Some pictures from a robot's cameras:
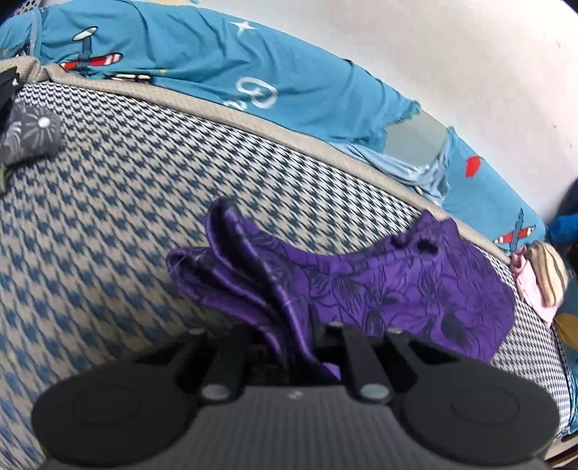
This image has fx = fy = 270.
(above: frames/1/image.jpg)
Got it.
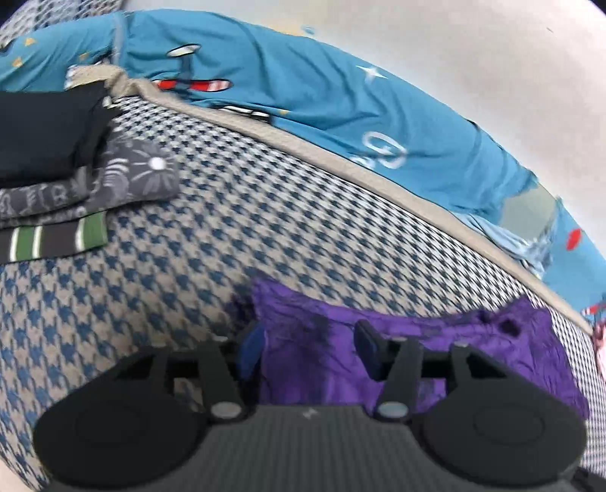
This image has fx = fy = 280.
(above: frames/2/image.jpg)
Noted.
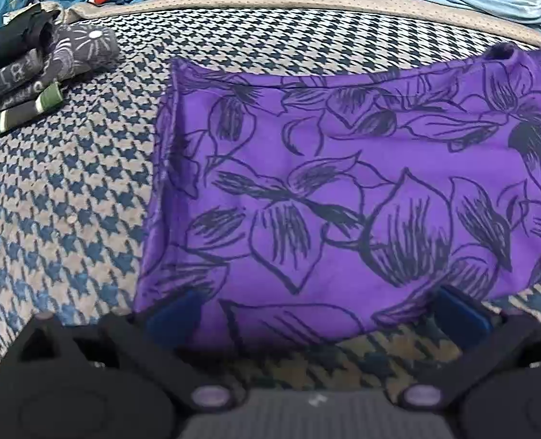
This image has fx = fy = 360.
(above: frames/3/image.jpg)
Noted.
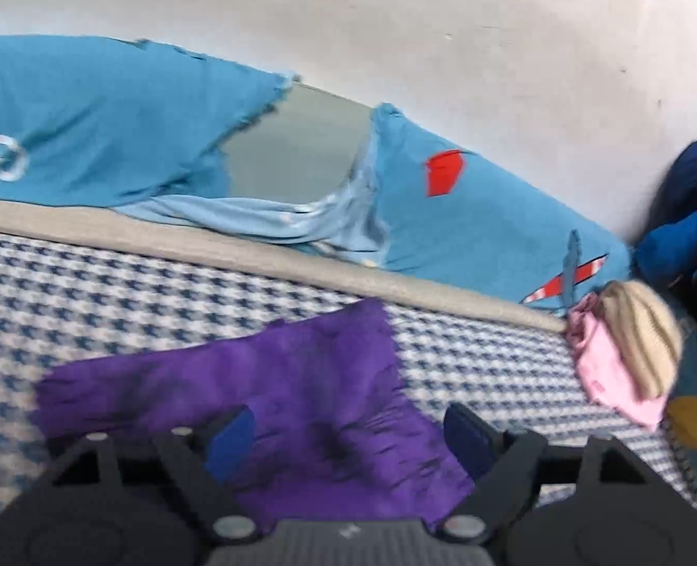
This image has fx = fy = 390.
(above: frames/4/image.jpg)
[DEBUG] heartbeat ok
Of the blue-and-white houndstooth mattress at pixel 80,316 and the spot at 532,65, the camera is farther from the spot at 532,65.
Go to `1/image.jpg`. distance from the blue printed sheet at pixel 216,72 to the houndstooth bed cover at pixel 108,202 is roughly 30.1 cm
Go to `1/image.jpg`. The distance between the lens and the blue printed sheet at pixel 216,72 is 37.3 cm.
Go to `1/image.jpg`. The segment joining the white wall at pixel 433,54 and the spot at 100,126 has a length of 62.2 cm.
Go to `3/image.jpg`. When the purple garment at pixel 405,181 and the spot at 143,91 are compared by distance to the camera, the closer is the purple garment at pixel 405,181.
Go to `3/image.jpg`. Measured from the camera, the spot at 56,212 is 23.0 cm away.
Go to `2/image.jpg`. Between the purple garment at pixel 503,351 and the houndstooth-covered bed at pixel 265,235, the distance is 29.6 cm.
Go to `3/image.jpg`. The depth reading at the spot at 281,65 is 34.5 cm.
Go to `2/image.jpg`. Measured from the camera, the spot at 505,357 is 24.6 cm away.
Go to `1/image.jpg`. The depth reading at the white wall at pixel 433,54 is 40.0 cm.
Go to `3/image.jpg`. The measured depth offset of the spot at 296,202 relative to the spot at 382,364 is 5.0 cm.
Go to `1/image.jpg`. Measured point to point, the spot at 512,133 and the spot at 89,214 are 86.7 cm apart.
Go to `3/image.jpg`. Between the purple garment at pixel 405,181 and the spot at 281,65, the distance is 21.1 cm.
